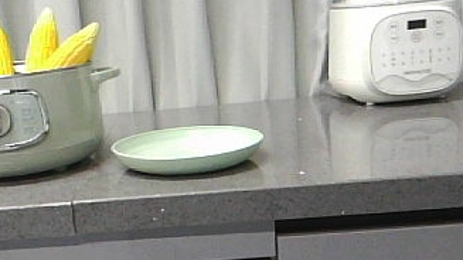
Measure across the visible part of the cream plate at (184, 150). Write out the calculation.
Real size ≈ 17.3 cm
Edges: (117, 156), (258, 144)
Size in the image = √((258 − 117)² + (156 − 144)²) = 142 px
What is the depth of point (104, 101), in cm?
140.1
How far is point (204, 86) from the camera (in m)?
1.382
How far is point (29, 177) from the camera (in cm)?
91.1
